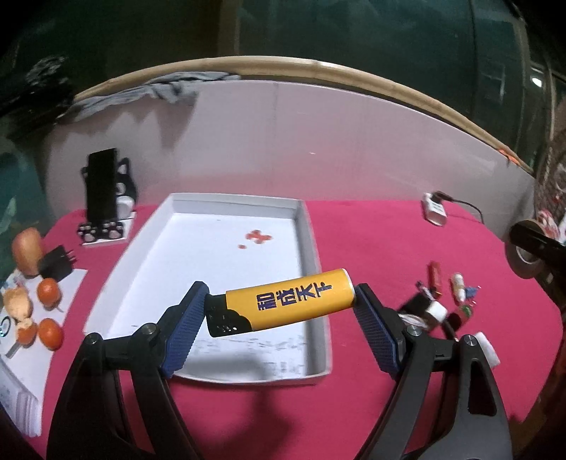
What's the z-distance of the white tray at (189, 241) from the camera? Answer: 32.7 cm.
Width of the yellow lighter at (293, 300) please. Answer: 2.2 cm.
